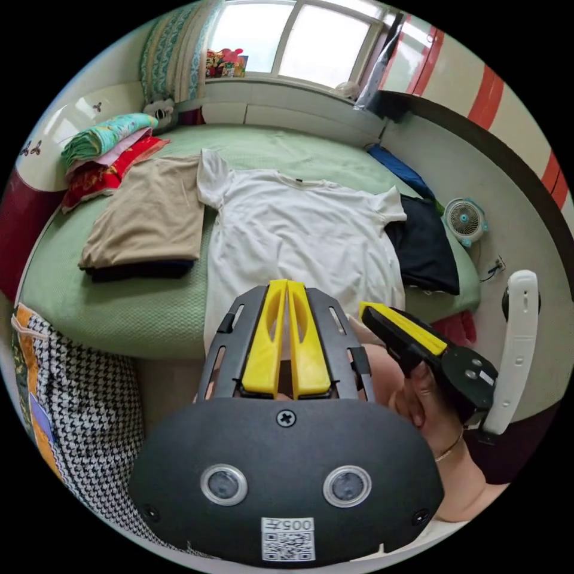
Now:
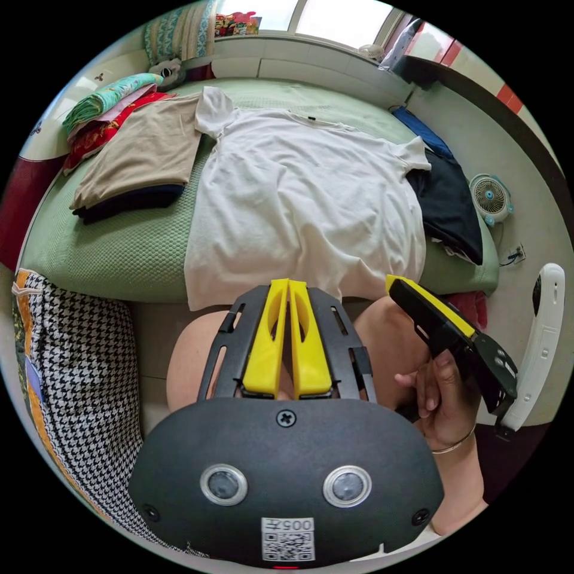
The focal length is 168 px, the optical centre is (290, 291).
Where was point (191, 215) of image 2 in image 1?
[205, 289]
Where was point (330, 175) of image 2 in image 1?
[320, 242]
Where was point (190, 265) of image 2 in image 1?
[209, 334]
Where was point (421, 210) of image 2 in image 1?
[399, 263]
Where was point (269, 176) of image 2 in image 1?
[270, 252]
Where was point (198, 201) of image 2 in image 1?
[210, 277]
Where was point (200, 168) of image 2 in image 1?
[206, 239]
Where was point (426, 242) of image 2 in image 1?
[405, 291]
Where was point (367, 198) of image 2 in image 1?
[352, 262]
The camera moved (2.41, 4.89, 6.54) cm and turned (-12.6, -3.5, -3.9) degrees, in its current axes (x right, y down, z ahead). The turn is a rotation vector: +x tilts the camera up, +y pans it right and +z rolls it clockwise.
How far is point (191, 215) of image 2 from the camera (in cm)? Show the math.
Match in image 1: (205, 289)
Lens distortion: too large to triangulate
Estimated depth ≈ 25.1 cm
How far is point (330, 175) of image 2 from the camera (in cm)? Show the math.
Match in image 1: (320, 242)
Lens distortion: too large to triangulate
Estimated depth ≈ 31.4 cm
